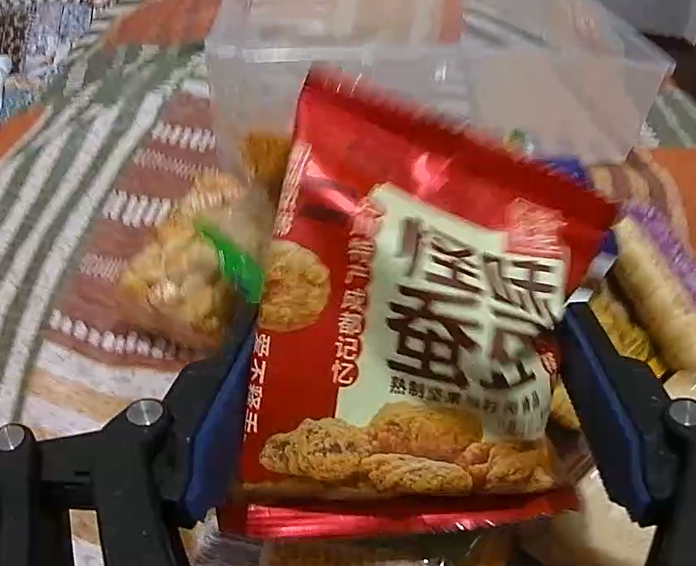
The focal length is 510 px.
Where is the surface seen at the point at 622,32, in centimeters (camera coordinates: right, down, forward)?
(17.8, -15.9, 26.5)

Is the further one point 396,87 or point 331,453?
point 396,87

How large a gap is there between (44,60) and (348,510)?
1005mm

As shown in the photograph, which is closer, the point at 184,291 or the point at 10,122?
the point at 184,291

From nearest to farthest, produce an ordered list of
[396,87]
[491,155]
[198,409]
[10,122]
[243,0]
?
[198,409]
[491,155]
[396,87]
[243,0]
[10,122]

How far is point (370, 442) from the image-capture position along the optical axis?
97 mm

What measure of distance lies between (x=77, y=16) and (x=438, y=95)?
0.925m

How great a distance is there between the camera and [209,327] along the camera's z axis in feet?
0.589

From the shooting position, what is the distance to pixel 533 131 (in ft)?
0.854

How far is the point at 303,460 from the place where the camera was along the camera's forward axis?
0.094 meters

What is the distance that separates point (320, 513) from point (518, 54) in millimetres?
218

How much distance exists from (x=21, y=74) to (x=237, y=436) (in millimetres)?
889

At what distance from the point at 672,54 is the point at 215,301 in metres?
2.564

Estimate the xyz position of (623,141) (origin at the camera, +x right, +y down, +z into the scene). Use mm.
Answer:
(172, -84, 274)

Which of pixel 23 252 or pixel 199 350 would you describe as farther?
pixel 23 252

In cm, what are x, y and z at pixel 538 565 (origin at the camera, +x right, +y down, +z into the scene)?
(5.7, 9.8, 14.2)

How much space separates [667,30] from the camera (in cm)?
183.3

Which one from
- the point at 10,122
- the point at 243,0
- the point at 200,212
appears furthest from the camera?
the point at 10,122

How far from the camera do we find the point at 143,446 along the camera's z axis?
7.4cm

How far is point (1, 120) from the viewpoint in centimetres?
57.5

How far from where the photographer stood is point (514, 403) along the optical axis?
0.101 m

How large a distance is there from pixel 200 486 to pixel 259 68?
0.616 ft

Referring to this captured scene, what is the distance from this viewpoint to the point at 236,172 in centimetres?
25.8
